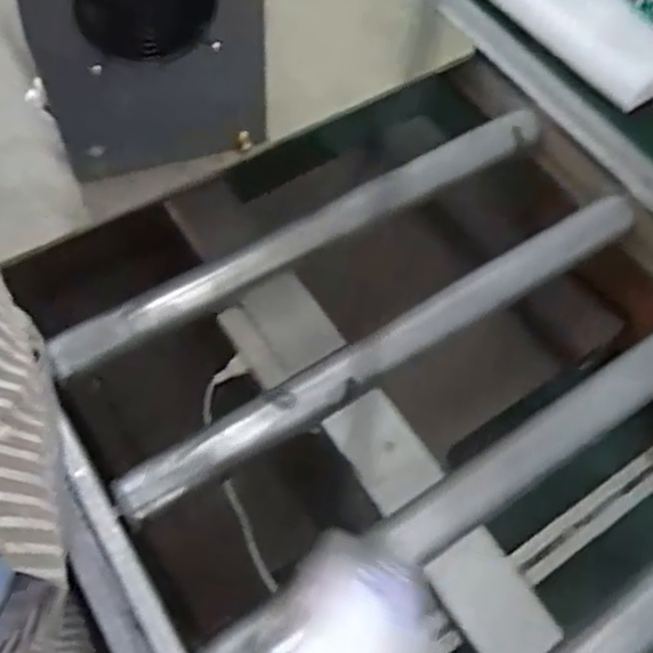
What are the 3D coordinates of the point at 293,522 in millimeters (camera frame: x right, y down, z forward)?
(-48, 289, 1101)

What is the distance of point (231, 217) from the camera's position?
3.414 ft

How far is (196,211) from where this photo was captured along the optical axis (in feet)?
3.409

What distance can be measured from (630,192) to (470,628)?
499 mm

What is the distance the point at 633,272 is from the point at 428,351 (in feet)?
1.330

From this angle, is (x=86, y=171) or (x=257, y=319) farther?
(x=257, y=319)

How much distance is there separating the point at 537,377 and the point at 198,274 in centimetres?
88.2

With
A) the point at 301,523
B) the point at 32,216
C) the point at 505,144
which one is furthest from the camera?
the point at 301,523

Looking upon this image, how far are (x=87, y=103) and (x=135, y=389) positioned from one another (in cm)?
40.5

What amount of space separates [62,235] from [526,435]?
0.483 metres

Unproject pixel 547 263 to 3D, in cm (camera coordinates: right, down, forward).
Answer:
(22.4, -6.5, 73.7)

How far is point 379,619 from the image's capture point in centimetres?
44.9

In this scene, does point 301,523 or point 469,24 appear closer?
point 469,24

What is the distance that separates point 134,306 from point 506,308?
920 millimetres

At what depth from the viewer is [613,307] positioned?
4.500 ft

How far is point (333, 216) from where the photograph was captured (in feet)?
2.456

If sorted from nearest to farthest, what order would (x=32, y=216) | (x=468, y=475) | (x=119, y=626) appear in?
(x=119, y=626) < (x=468, y=475) < (x=32, y=216)

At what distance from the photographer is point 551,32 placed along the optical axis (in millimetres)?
839

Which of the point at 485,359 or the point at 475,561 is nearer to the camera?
the point at 475,561

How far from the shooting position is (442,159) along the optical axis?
791 mm

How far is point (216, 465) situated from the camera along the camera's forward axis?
0.626 m

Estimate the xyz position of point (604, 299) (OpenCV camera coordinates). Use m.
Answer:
(0.525, -0.051, 1.377)

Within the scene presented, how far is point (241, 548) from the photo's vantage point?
916 mm
